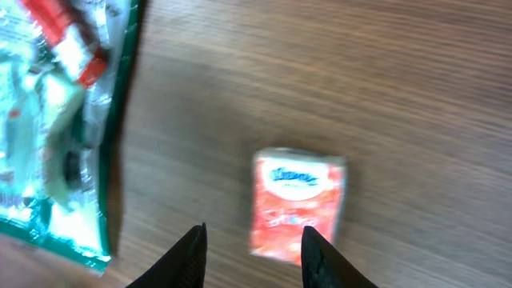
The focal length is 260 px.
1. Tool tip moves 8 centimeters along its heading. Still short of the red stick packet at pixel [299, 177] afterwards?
no
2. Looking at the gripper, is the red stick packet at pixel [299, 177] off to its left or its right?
right
